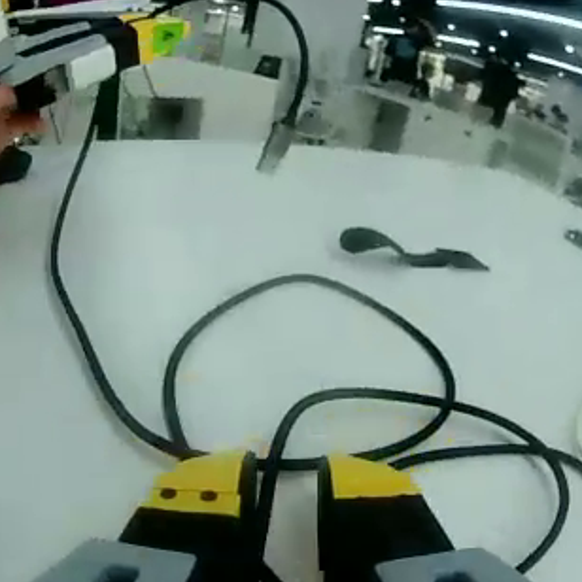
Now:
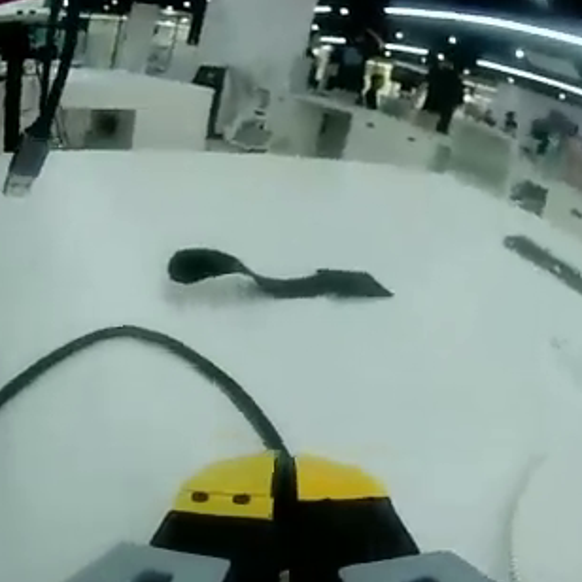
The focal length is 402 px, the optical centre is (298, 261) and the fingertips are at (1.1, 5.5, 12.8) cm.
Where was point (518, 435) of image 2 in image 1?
out of view
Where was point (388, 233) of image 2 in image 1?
[475, 223]
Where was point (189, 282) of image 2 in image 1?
[357, 252]
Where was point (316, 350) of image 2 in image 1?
[449, 303]
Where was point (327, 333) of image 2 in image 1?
[449, 294]
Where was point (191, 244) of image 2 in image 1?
[353, 225]
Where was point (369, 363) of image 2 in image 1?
[483, 314]
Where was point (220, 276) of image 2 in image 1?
[376, 249]
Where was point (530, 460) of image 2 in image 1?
out of view
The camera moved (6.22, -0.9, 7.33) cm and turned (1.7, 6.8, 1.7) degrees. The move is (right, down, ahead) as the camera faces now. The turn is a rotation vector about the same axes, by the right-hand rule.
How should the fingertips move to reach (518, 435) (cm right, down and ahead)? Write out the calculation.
Match in image 1: out of view, so can't triangulate
Estimated depth ~ 15.3 cm
Right of the camera ~ 10.2 cm
Down from the camera ~ 8.1 cm
From the fingertips = (right, down, depth) - fingertips = (10.2, 8.1, 15.3) - (1.1, 5.5, 12.8) = (9.1, 2.6, 2.5) cm
Between the fingers? no
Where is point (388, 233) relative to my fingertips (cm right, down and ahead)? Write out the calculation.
Match in image 1: (475, 223)
Lens distortion: too large to triangulate
Estimated depth ~ 37.0 cm
Right of the camera ~ 8.5 cm
Down from the camera ~ -2.6 cm
From the fingertips = (right, down, depth) - fingertips = (8.5, -2.6, 37.0) - (1.1, 5.5, 12.8) = (7.4, -8.1, 24.2) cm
Between the fingers? no
